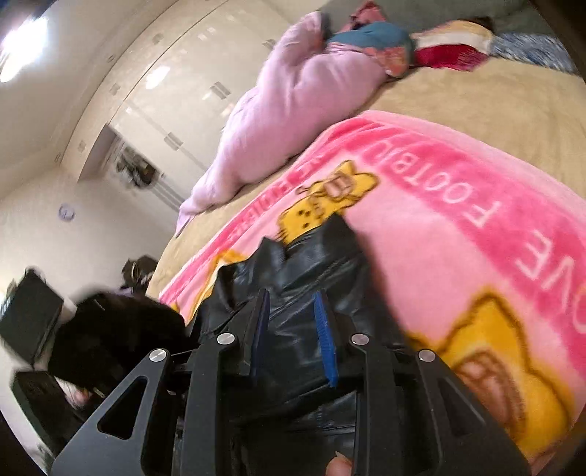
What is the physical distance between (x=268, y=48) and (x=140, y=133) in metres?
1.77

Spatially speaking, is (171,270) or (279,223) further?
(171,270)

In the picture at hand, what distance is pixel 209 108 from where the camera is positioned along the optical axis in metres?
2.08

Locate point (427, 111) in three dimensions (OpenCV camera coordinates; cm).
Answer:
(30.0, -28.5, 36.7)

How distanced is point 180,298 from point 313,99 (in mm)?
713

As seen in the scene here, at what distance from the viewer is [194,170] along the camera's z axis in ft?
7.91

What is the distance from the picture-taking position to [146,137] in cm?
204.6

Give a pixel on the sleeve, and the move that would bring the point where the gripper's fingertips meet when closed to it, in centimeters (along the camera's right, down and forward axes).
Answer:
(214, 306), offset (-14.6, 8.8, 26.3)

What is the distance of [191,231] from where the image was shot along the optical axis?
1.22 meters

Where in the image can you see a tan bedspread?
(494,99)

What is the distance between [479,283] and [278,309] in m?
0.21

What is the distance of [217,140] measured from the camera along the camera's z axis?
90.48 inches

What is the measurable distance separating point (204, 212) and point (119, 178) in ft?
8.52

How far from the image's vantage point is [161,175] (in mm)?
2779

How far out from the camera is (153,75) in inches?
65.76

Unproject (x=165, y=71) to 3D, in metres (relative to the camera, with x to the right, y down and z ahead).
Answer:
(-1.418, -1.909, 1.691)

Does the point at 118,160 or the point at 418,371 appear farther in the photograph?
the point at 118,160

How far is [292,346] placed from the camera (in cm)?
20.6

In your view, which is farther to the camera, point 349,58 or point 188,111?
point 188,111
